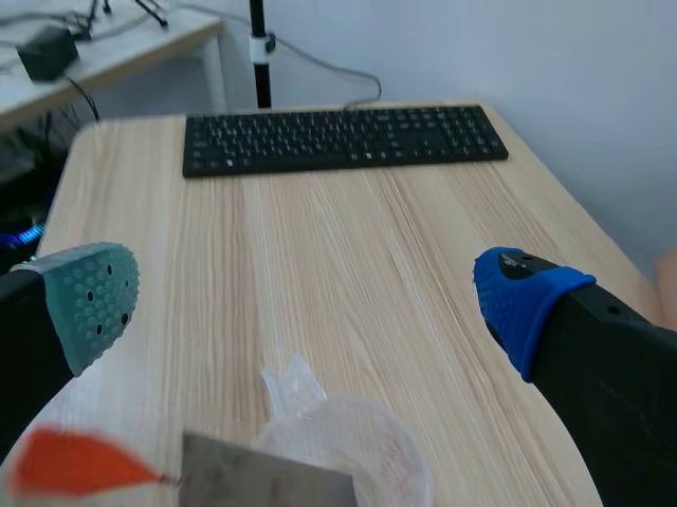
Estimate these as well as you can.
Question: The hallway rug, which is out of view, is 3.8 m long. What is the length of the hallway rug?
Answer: 3.8 m

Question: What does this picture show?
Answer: Two gripper fingers with teal and blue tips reach over a light wood-grain table that holds a black keyboard, a clear plastic item and a blurry tool with an orange handle.

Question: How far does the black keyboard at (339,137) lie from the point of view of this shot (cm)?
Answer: 53.9 centimeters.

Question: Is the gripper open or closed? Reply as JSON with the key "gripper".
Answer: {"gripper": "open"}

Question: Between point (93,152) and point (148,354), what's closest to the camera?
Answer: Point (148,354).

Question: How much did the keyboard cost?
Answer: The photo can't tell us the keyboard's price.

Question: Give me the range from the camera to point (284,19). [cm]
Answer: 73.8 centimeters.

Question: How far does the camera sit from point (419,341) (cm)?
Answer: 36.1 centimeters.

